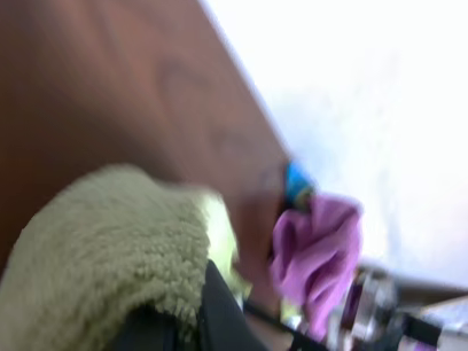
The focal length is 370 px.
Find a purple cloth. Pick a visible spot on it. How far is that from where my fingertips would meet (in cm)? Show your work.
Where the fingertips would meet: pixel (180, 277), depth ≈ 9.5 cm
Purple cloth: pixel (317, 238), depth ≈ 49.2 cm
Ahead = object depth - fingertip depth = 49.2 - 9.5 = 39.7 cm
Right of the fingertips ≈ 17.7 cm
Down from the fingertips ≈ 8.9 cm
Straight-line distance = √(ahead² + right² + down²) = √(39.7² + 17.7² + 8.9²) = 44.4 cm
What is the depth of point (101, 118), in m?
0.233
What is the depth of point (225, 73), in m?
0.391
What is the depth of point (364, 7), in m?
0.367
